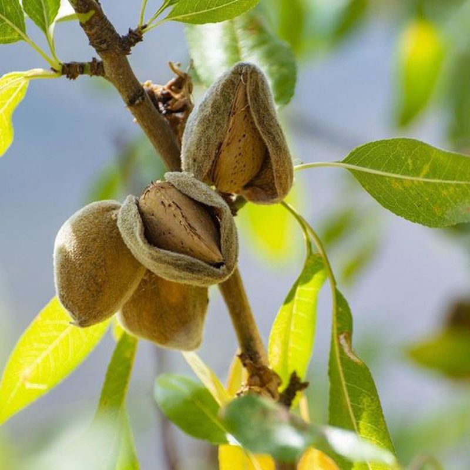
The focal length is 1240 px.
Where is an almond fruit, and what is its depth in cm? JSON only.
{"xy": [94, 264], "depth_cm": 33.7}
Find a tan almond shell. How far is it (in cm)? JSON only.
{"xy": [217, 129], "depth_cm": 34.5}
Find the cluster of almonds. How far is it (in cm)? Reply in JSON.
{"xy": [176, 221], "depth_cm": 32.7}
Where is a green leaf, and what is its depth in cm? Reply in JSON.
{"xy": [292, 433], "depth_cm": 29.0}
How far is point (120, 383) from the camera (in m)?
0.399
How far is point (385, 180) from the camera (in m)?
0.374
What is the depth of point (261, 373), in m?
0.362
